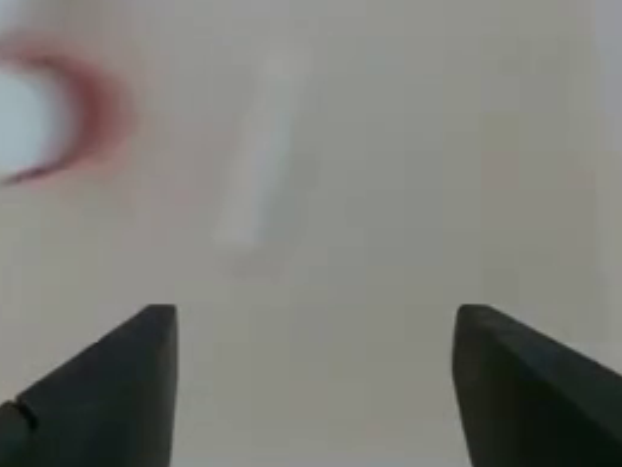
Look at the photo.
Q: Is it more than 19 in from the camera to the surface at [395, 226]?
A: no
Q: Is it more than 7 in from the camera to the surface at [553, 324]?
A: yes
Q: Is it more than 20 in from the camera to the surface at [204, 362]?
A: no
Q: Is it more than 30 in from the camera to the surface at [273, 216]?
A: no
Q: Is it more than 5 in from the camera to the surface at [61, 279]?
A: yes
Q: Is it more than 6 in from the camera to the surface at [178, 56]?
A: yes
